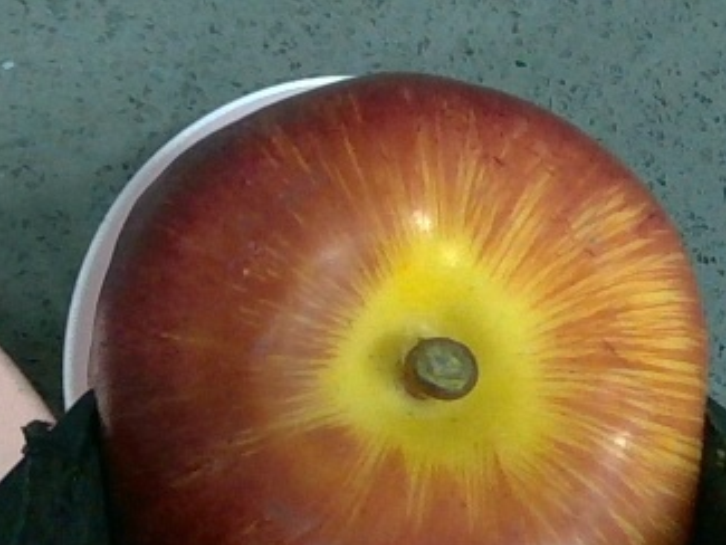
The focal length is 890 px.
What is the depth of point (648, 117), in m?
0.260
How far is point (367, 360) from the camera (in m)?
0.086
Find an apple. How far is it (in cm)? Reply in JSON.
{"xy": [400, 338], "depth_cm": 8.7}
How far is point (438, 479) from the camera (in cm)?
8.4
